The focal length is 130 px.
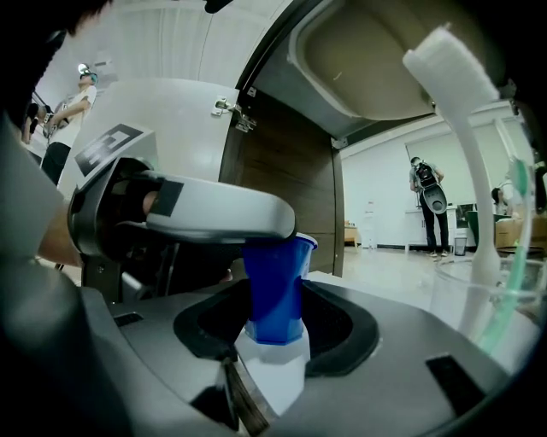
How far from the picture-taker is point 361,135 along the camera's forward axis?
399 millimetres

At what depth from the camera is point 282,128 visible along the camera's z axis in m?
0.33

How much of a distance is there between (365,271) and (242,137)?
1308 millimetres

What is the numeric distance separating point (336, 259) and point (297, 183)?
29.6cm

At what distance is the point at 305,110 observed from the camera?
0.37 meters

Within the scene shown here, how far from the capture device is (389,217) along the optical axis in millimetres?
2418

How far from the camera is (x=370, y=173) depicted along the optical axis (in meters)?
2.85

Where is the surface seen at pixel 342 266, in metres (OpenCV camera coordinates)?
(0.259, 0.182, 0.437)

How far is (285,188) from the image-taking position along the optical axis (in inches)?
12.58

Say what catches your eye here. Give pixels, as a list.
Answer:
- cup (276, 281)

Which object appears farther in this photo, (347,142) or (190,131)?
(347,142)

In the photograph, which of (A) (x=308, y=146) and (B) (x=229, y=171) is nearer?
(B) (x=229, y=171)

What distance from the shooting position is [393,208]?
234.9 cm

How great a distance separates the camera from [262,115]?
0.30 meters

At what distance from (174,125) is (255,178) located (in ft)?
0.64

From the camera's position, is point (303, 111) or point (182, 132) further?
point (303, 111)

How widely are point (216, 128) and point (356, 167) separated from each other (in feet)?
13.39

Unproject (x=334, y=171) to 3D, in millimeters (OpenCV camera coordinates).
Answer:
(234, -181, 451)
